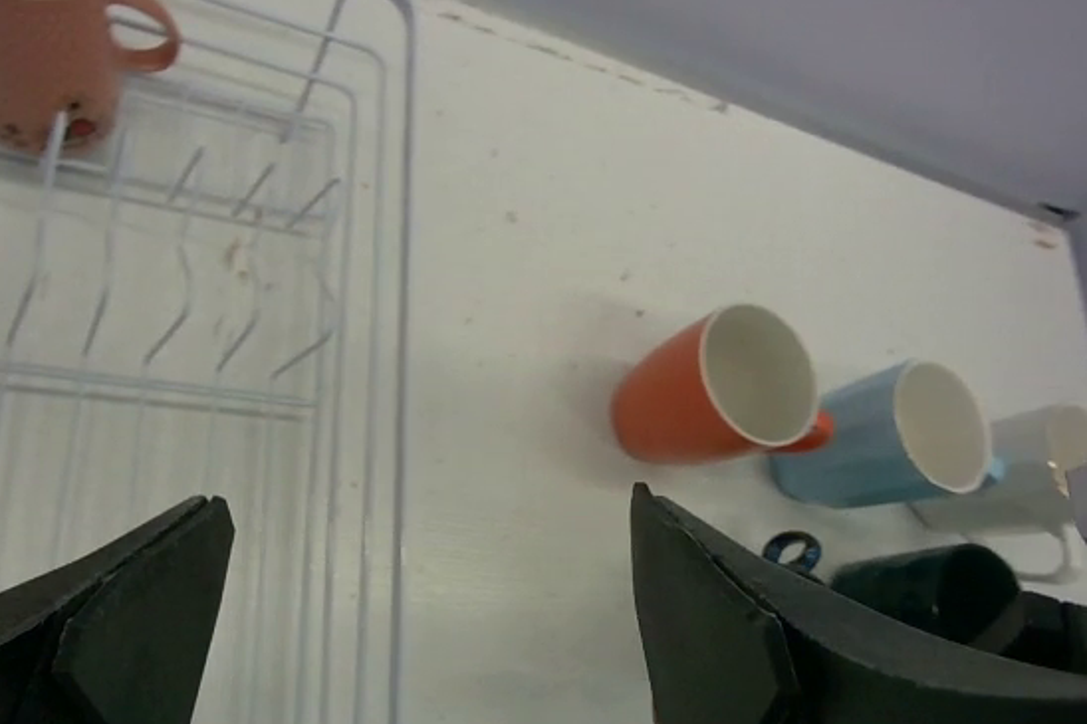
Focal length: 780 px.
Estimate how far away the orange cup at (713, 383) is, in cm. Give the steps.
Real span: about 11.5 cm
Endpoints: (613, 396), (814, 372)
Apparent span = sqrt((814 - 613)^2 + (396 - 372)^2) = 202 px
Distance from the camera = focal length * real span / apparent span = 780 * 11.5 / 202 = 44.4 cm
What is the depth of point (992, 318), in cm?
68.6
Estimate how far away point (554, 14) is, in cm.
57.3
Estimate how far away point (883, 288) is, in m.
0.64
